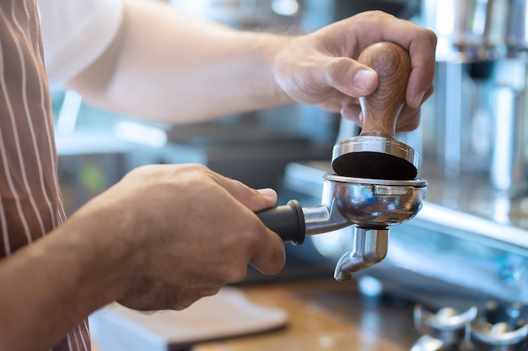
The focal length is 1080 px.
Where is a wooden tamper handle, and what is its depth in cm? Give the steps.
Location: (380, 121)
Edges: (372, 177), (392, 44)
Size in the image = √((392 - 372)² + (177 - 44)²) = 134 px
Real size ≈ 9.2 cm
Distance from the camera = focal length · real size / size in the image = 1080 · 9.2 / 134 = 74.1 cm
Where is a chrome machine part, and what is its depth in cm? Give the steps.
Location: (348, 212)
Edges: (269, 227), (421, 204)
Size in the image = √((421 - 269)² + (227 - 204)²) = 154 px
Real size ≈ 10.1 cm
Distance from the camera = focal length · real size / size in the image = 1080 · 10.1 / 154 = 70.8 cm
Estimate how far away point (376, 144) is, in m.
0.709
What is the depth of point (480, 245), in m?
0.993
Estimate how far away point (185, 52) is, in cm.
103.3
